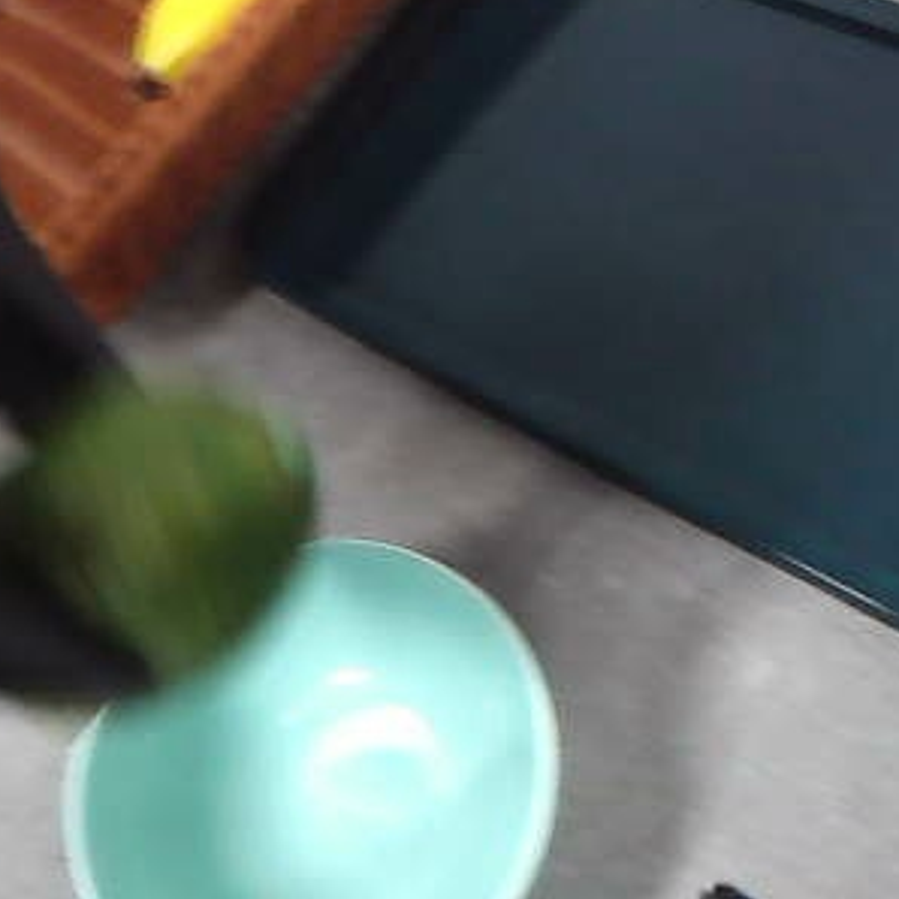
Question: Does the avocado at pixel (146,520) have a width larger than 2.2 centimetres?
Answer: yes

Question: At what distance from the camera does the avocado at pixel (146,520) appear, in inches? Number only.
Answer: 8.6

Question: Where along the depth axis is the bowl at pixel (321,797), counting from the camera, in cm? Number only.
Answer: 37.3

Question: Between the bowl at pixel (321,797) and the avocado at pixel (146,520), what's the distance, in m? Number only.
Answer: 0.170

